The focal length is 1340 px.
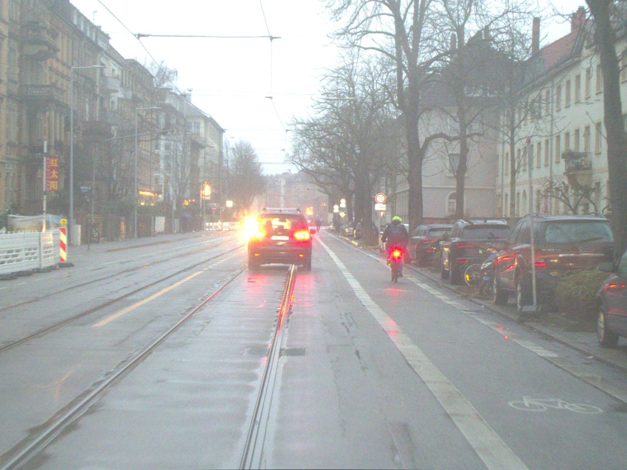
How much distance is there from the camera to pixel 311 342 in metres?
16.6

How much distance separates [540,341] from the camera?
63.4 feet

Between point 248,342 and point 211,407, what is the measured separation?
217 inches

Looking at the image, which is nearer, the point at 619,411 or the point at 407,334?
the point at 619,411

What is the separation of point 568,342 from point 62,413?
10.4 m

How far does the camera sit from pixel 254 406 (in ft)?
36.2

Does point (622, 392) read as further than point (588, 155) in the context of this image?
No

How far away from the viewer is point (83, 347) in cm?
1521

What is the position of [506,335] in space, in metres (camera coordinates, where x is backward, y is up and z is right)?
(-19.80, -1.48, 2.83)

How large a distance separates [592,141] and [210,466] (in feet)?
214

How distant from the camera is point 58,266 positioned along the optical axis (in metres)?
36.8

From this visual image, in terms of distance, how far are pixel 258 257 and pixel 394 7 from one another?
50.3ft

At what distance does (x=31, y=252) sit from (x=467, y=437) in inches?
1001

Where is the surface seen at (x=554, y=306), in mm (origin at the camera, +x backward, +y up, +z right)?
(-23417, -1230, 4195)

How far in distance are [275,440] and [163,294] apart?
54.4 feet

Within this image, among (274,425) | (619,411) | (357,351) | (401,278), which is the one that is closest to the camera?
(274,425)

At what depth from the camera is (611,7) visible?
20.9 meters

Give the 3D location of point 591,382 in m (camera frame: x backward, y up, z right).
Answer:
(-14.17, -1.54, 2.92)

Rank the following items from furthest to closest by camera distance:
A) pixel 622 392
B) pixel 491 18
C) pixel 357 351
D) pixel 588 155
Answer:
pixel 588 155 → pixel 491 18 → pixel 357 351 → pixel 622 392

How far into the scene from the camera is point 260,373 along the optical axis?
1319cm

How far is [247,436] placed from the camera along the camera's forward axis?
9.50 meters

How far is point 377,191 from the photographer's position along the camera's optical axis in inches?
2965

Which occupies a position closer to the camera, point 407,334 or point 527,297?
point 407,334
